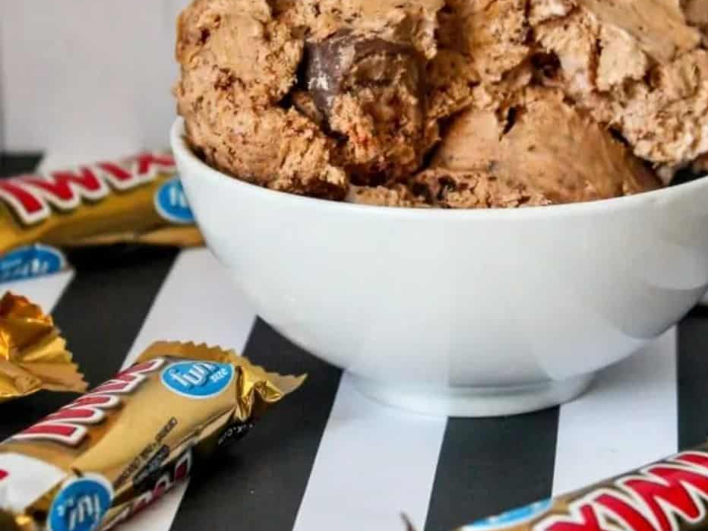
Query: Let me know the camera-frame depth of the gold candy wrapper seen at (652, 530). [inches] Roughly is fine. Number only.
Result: 18
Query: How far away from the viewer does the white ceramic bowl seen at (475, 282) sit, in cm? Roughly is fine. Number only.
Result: 50
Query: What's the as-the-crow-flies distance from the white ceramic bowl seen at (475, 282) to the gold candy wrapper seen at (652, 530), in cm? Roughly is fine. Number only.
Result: 6
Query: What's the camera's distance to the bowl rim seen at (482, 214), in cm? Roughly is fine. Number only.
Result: 50
